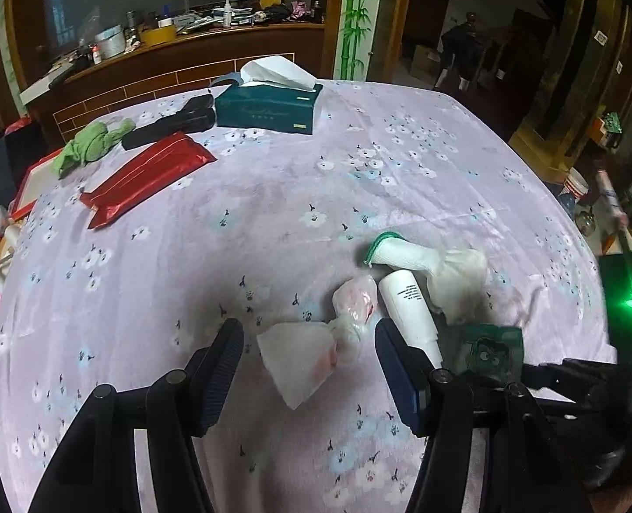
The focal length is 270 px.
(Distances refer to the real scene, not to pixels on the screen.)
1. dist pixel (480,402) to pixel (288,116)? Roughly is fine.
Roughly 36 cm
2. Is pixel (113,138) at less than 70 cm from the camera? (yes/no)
Yes
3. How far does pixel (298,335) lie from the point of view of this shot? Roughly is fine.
Roughly 16 cm
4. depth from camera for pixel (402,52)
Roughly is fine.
Roughly 328 cm
